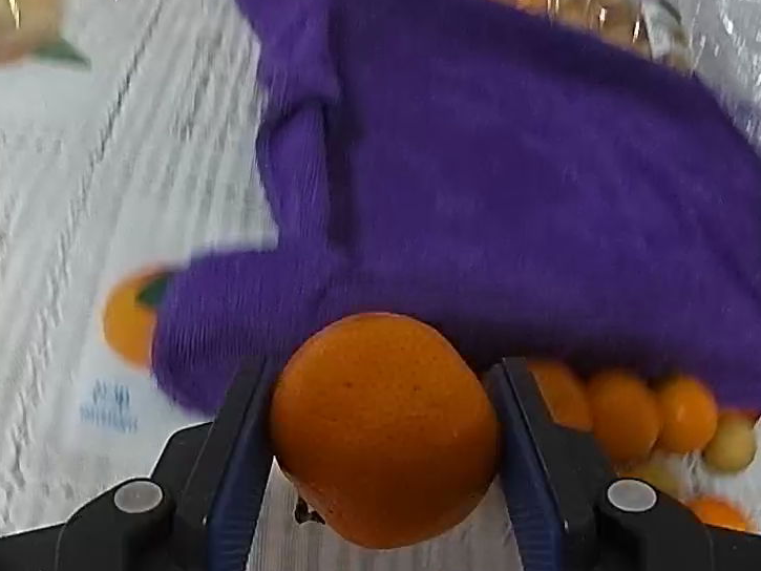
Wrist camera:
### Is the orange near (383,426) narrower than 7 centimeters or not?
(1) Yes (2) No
1

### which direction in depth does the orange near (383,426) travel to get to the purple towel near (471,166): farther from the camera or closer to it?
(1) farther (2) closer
1

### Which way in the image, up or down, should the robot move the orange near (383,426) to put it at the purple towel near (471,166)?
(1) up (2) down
1

